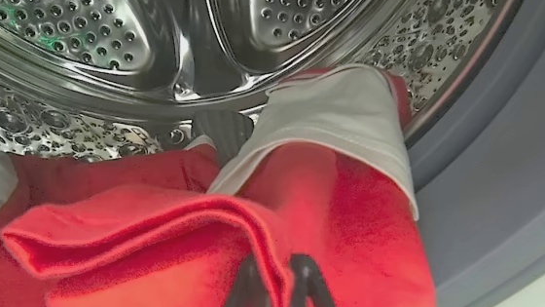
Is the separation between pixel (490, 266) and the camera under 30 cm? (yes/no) Yes
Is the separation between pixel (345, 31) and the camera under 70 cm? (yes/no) Yes
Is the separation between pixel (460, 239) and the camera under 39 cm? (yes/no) Yes
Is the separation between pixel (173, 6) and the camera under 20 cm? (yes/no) No
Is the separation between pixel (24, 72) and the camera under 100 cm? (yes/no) Yes
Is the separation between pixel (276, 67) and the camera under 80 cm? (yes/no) Yes
